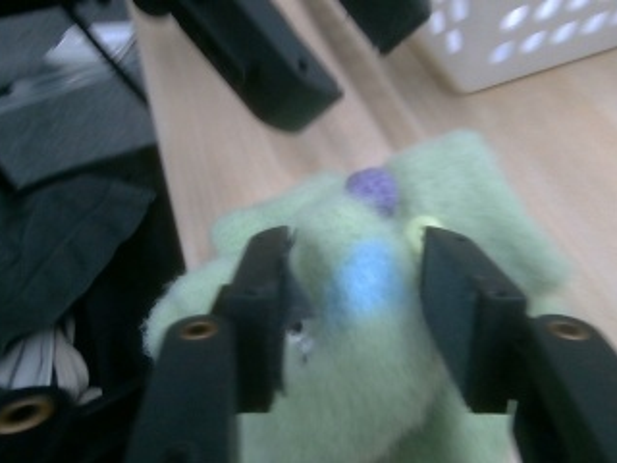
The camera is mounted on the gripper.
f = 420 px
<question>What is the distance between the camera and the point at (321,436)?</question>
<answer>93 mm</answer>
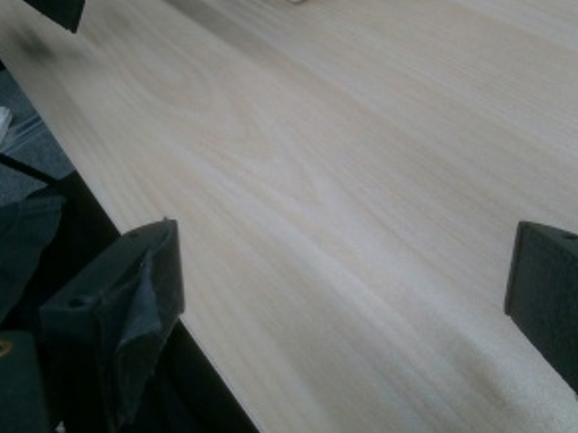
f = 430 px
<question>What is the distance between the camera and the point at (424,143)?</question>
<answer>164 mm</answer>
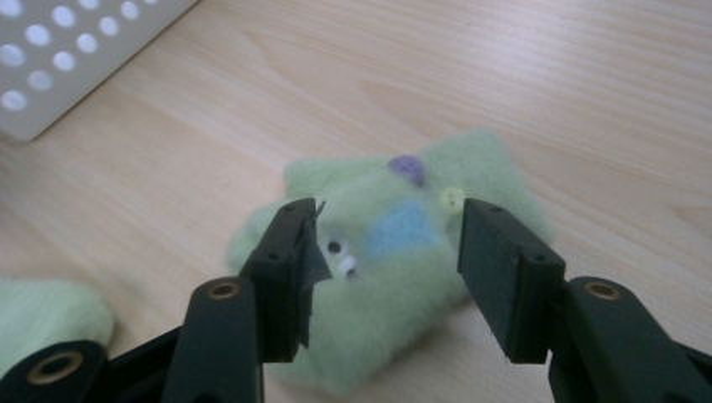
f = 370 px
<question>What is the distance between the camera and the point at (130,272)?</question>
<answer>153 mm</answer>
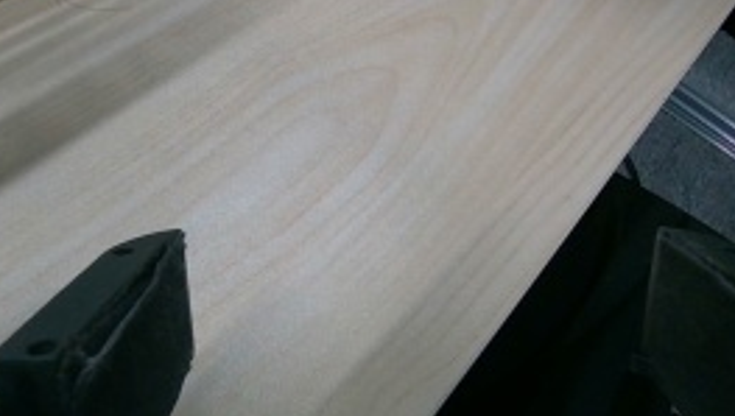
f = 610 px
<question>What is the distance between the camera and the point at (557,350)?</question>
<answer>225 mm</answer>
